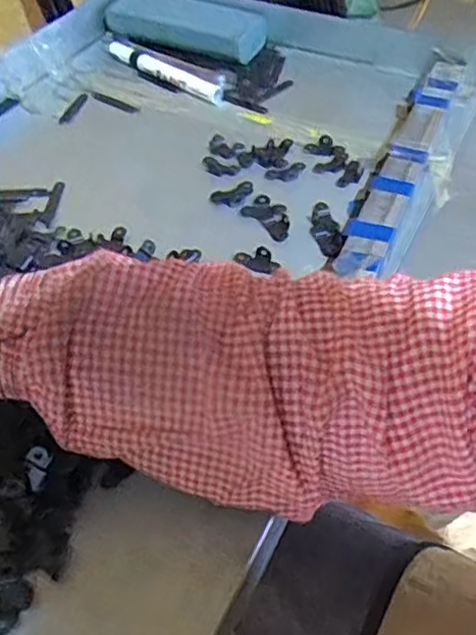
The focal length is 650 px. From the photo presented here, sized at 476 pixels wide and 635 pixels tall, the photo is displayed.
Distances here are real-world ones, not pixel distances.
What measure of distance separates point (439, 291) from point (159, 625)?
0.20m

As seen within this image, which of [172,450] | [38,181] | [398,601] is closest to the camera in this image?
[172,450]

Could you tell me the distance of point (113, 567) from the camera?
1.069ft

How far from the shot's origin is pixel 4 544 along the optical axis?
333 millimetres

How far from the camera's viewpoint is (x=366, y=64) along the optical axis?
0.65 m

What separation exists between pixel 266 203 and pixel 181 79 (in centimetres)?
19.9

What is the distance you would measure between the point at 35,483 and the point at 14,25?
1438 millimetres

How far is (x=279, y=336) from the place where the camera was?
0.29 meters

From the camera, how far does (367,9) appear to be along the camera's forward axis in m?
1.82

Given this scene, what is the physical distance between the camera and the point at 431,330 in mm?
275

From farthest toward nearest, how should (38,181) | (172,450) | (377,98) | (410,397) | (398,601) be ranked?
(377,98) > (38,181) > (398,601) > (172,450) > (410,397)

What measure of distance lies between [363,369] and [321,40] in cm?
49.1

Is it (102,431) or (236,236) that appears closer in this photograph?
(102,431)

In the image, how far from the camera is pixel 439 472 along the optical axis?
0.928 feet

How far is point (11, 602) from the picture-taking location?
317mm

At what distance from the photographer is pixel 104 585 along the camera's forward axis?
32.1 cm

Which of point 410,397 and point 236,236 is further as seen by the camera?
point 236,236

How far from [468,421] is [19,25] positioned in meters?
1.56

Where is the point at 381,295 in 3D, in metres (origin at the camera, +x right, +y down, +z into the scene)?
(0.066, -0.010, 0.293)

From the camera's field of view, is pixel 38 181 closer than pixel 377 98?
Yes

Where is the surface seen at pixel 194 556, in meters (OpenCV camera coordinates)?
(-0.021, 0.121, 0.322)

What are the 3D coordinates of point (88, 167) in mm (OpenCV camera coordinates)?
(-121, -123, 557)

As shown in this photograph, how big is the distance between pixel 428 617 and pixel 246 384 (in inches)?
11.30
